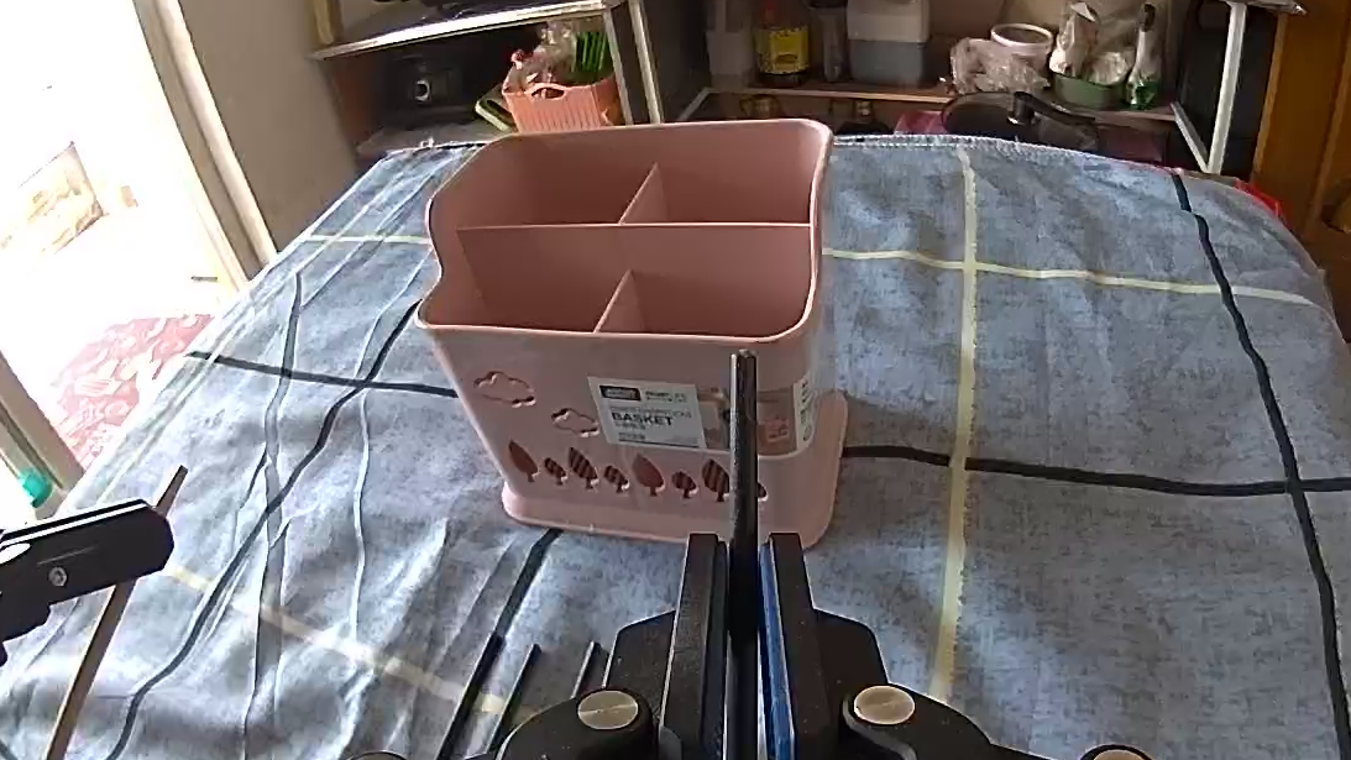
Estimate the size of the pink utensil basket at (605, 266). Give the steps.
True size ≈ 17.1 cm
Edges: (619, 127), (640, 538)
Apparent size = √((640 − 619)² + (538 − 127)²) = 412 px
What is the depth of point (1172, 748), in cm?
20.4
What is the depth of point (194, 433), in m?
0.399
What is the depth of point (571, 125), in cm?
133.7
